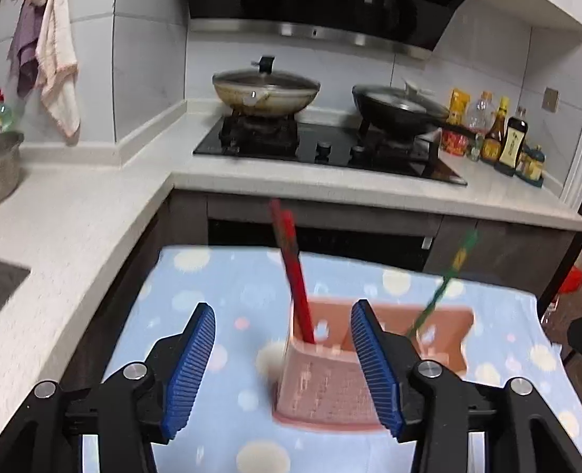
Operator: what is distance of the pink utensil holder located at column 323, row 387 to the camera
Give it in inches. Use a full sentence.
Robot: The pink utensil holder located at column 323, row 387 is at a depth of 10.5 inches.
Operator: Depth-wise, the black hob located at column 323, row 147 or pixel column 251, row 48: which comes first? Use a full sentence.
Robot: In the depth comparison of the black hob located at column 323, row 147 and pixel column 251, row 48, the closer one is the black hob located at column 323, row 147.
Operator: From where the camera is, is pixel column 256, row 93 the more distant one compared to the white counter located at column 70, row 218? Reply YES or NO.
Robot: YES
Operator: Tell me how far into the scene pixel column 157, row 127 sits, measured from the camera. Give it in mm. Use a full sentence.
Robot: Seen from the camera, pixel column 157, row 127 lies at a depth of 868 millimeters.
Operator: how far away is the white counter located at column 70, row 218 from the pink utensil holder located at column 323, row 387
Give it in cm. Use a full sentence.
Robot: distance from the pink utensil holder located at column 323, row 387 to the white counter located at column 70, row 218 is roughly 49.5 centimeters
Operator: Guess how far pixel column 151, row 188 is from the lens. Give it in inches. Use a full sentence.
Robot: Measured from the camera, pixel column 151, row 188 is 23.7 inches away.
